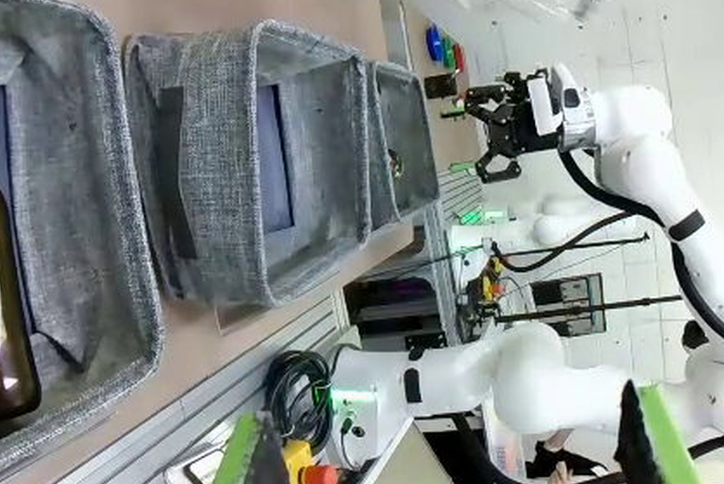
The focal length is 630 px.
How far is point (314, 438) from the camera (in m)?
0.939
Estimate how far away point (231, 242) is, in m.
0.446
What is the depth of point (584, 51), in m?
3.280
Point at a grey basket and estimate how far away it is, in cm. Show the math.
Pixel: (193, 84)
Endpoints: (239, 31), (272, 305)
Apparent span = √((272 - 239)² + (305 - 31)²) = 276 px
Real span ≈ 20.2 cm
Distance from the camera = focal length · real span / apparent span = 630 · 20.2 / 276 = 46.1 cm
